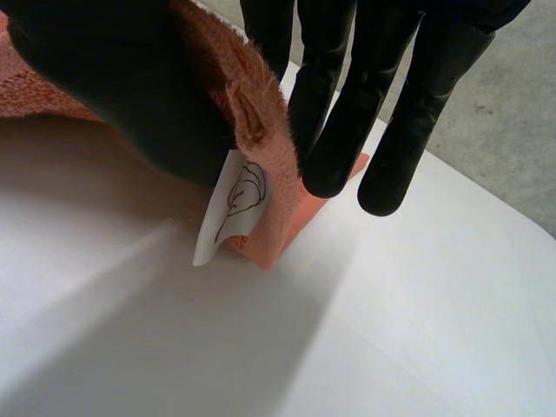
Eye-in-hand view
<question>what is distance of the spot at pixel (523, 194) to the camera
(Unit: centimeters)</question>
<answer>roughly 60.4 cm</answer>
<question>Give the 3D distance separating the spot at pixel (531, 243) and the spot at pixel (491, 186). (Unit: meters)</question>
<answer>roughly 0.159 m</answer>
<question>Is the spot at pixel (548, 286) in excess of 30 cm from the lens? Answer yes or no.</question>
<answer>yes</answer>
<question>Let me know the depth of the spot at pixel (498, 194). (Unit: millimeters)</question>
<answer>roughly 619 mm</answer>
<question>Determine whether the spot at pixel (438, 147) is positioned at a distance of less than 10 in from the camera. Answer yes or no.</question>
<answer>no</answer>
